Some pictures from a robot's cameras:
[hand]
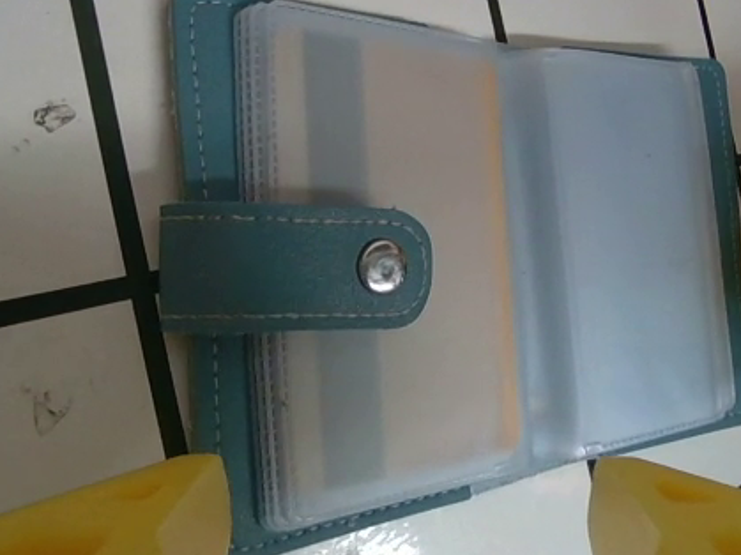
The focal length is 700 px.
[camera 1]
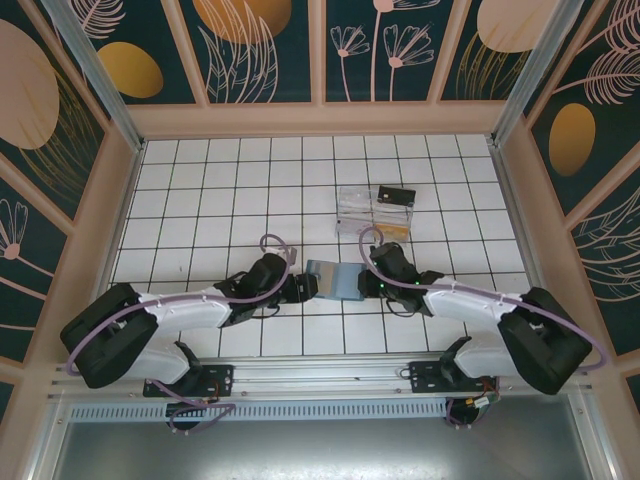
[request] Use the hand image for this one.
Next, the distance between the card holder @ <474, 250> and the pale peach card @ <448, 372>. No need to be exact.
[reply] 26 mm
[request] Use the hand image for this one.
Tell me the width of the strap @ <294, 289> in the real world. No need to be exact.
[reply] 21 mm
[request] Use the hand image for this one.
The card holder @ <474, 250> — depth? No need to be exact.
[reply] 148 mm
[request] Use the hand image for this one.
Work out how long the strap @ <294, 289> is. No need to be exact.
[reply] 49 mm
